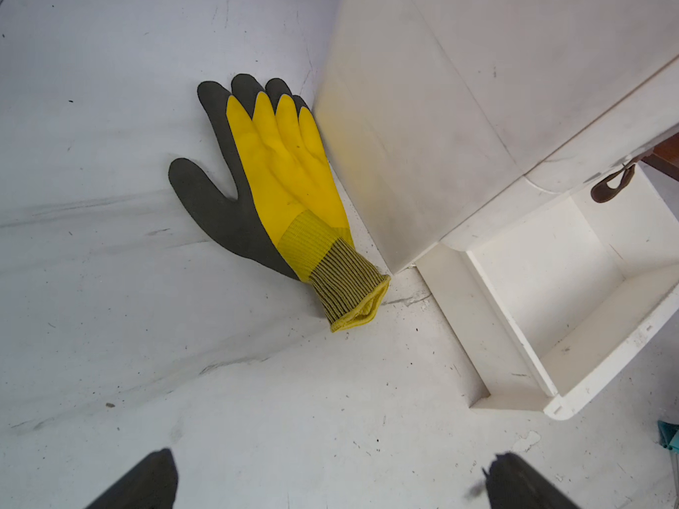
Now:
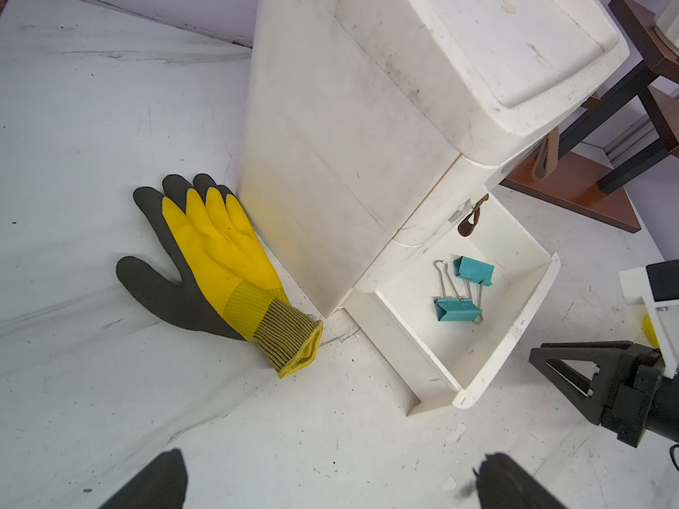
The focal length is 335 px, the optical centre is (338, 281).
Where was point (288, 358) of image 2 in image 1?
[345, 310]
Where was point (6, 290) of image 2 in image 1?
[55, 173]
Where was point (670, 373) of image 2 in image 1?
out of view
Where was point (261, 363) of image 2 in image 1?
[312, 310]
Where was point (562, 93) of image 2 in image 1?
out of view
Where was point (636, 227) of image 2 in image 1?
out of view
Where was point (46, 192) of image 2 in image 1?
[107, 73]
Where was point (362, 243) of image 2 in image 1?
[472, 180]
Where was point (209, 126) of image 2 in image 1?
[292, 27]
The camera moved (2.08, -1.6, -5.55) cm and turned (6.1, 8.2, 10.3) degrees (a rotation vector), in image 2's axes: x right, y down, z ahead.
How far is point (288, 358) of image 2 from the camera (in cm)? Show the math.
Same point in image 1: (345, 310)
Lens distortion: small
Without the rotation = (345, 310) rotated by (-6.1, -8.2, -10.3) degrees = (305, 349)
Shift in x = 305 - 288 = 17 px
Pixels from centre = 305 - 338 = -33 px
Depth = (focal length * move right - pixels from centre * move ahead) / shift = (335 * 2.08 - (-33) * (-5.55)) / 17 = (696.8 - 183.15) / 17 = 513.65 / 17 = 30.2 cm
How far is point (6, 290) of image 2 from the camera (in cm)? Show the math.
Same point in image 1: (55, 173)
Lens distortion: small
Without the rotation = (55, 173) rotated by (-6.1, -8.2, -10.3) degrees = (-45, 261)
Shift in x = -45 - 6 = -51 px
Pixels from centre = -45 - 338 = -383 px
Depth = (focal length * move right - pixels from centre * move ahead) / shift = (335 * 2.08 - (-383) * (-5.55)) / (-51) = (696.8 - 2125.65) / (-51) = -1428.85 / (-51) = 28.0 cm
